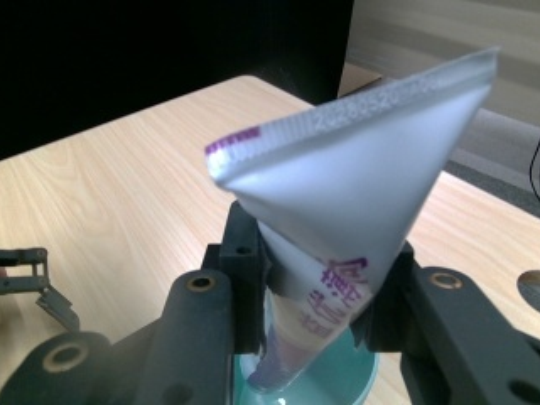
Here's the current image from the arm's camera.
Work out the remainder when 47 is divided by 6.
The remainder is 5, because 6 times 7 is 42 and 47 minus 42 is 5.
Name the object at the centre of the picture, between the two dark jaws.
A white tube with purple printing
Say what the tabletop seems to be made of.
The tabletop seems to be made of light-coloured wood or a wood-grain laminate.
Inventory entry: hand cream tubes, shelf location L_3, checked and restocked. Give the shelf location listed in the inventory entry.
The listed shelf location is L_3.
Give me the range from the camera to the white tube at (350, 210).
I'd say 6 cm.
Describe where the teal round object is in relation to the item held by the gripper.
The teal round object is underneath the lower end of the held item.
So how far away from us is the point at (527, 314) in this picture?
The point at (527, 314) sits about 29 cm away.
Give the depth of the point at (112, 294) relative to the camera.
Somewhere near 32 cm.
